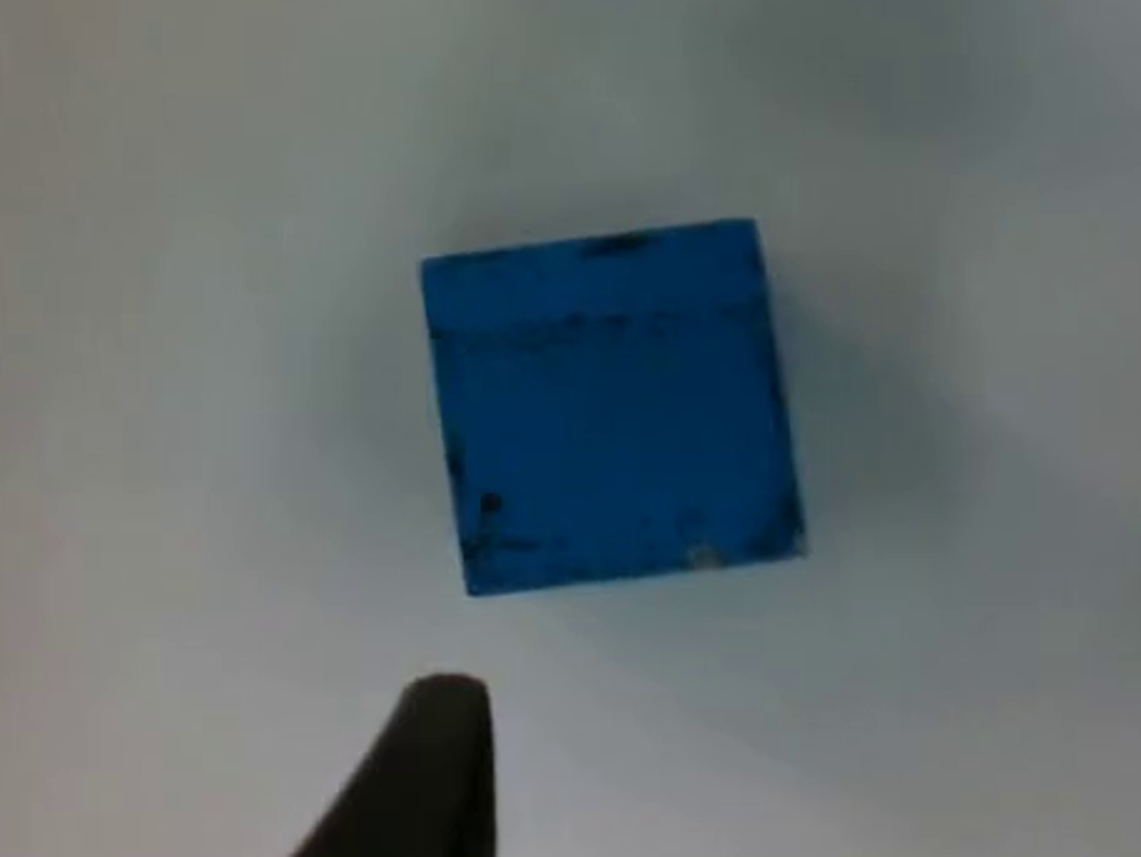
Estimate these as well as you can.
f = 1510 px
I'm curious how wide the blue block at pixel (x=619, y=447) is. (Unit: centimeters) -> 4.8 cm
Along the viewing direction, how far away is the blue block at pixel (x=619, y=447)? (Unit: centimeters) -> 21.1 cm
